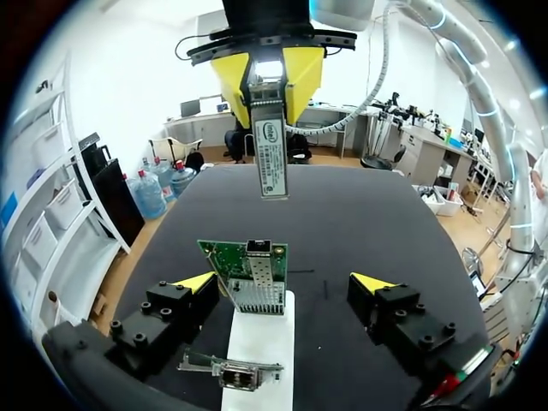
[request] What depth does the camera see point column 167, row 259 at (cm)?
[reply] 27.2 cm
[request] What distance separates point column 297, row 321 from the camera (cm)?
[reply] 20.4 cm
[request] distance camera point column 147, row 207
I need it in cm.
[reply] 136.9 cm
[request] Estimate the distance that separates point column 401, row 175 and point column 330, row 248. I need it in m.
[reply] 0.430 m
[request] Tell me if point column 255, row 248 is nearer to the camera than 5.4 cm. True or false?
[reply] False
